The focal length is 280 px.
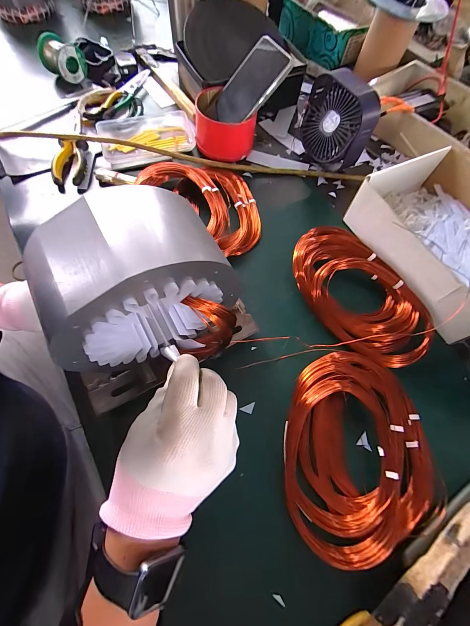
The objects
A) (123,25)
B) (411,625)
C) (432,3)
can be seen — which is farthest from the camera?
(123,25)

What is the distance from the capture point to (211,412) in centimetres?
20.4

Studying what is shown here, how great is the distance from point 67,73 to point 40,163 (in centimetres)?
20.5

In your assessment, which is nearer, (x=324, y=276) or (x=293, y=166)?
(x=324, y=276)

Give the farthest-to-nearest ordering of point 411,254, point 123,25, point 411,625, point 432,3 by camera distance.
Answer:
point 123,25, point 432,3, point 411,254, point 411,625

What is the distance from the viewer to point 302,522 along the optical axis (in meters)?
0.27

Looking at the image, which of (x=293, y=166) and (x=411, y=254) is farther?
(x=293, y=166)

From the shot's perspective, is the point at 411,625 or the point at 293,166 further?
the point at 293,166

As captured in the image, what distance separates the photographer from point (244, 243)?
0.41m

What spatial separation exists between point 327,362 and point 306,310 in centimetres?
8.1

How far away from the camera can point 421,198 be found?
1.478 feet

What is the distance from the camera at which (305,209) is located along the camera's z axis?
0.45 metres

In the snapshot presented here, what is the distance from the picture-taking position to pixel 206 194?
0.41 meters

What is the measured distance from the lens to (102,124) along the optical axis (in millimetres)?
476

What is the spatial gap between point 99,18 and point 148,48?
21.5 cm

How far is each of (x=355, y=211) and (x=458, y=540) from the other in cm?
39.6

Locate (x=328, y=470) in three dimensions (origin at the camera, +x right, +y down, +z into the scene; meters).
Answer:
(0.099, 0.167, 0.291)

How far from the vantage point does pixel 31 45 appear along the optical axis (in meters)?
0.65

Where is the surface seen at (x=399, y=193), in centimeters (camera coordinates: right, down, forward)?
(26.7, -19.4, 44.7)

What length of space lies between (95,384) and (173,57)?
0.72m

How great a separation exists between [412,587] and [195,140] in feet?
2.11

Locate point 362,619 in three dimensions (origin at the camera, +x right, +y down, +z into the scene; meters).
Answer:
(0.111, 0.268, 0.240)

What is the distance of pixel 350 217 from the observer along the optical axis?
1.419ft
